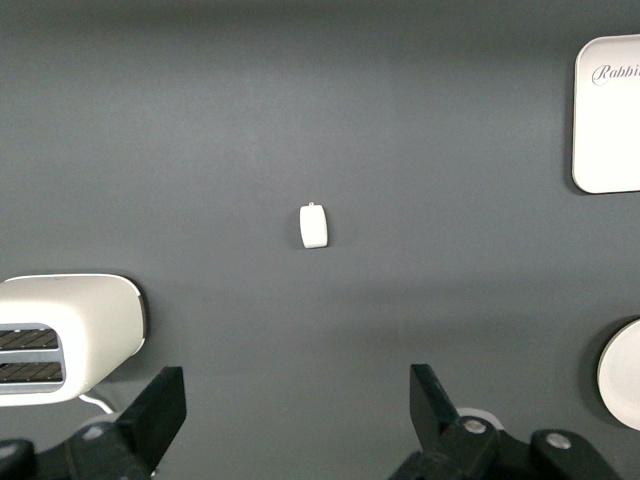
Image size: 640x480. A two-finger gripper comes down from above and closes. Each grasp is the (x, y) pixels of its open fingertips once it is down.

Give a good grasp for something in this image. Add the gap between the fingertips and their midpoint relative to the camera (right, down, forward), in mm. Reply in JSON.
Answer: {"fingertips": [[295, 227], [333, 222]], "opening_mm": 58, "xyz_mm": [-14, -29, 589]}

